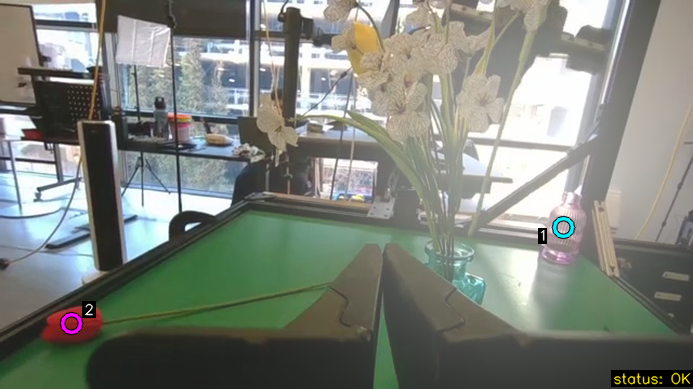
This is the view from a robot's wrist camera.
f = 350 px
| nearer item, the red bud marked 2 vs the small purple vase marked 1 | The red bud |
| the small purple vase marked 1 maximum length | 5.4 in |
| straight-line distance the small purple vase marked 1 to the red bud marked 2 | 28.9 in |
